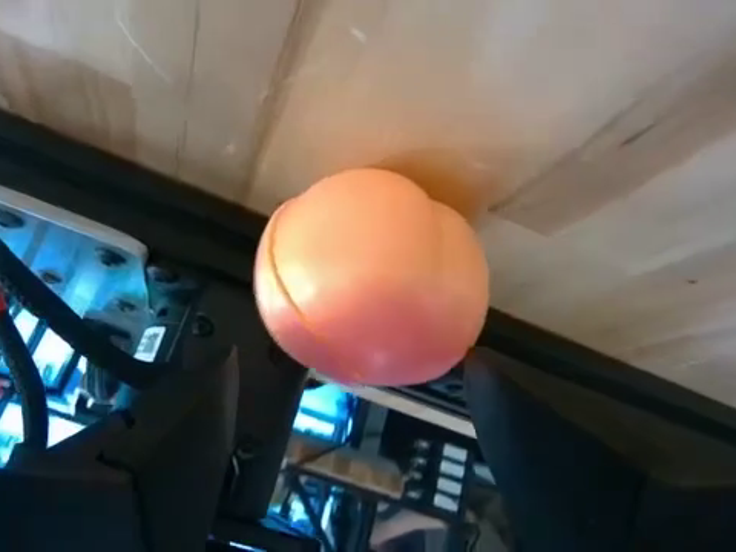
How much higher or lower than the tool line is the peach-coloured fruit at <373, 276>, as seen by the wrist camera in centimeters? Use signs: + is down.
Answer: -2.4
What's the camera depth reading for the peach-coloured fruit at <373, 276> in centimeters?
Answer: 9.5
